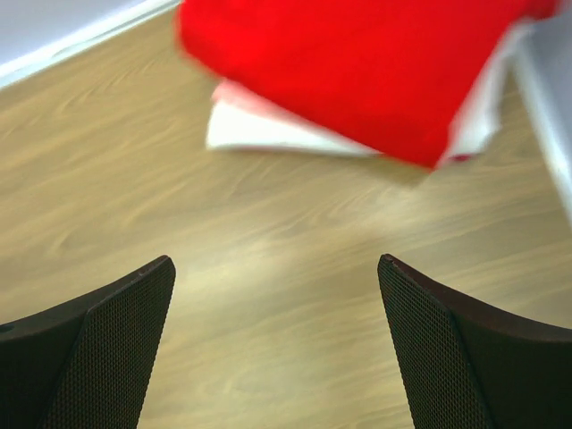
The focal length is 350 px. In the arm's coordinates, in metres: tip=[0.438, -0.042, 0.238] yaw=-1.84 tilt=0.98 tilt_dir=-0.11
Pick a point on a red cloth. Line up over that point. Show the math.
Red cloth: pixel (382, 71)
Going straight down, the gripper lands at: (330, 253)
Gap right in the image ≈ 0.054 m
Gap up in the image ≈ 0.148 m
Image right, in the arm's axes = (cos(yaw), sin(yaw)) = (cos(-1.84), sin(-1.84)) = (-0.266, -0.964)
Image up, in the arm's axes = (-sin(yaw), cos(yaw)) = (0.964, -0.266)
Move = gap right * image right + gap up * image up = 0.054 * (-0.266, -0.964) + 0.148 * (0.964, -0.266) = (0.128, -0.091) m
Target = tip + move = (0.438, -0.042) + (0.128, -0.091) = (0.566, -0.133) m
Distance to move = sqrt(0.128^2 + (-0.091)^2) = 0.157 m
Lined up to begin with (within 0.02 m)? 0.157 >= 0.02, so no
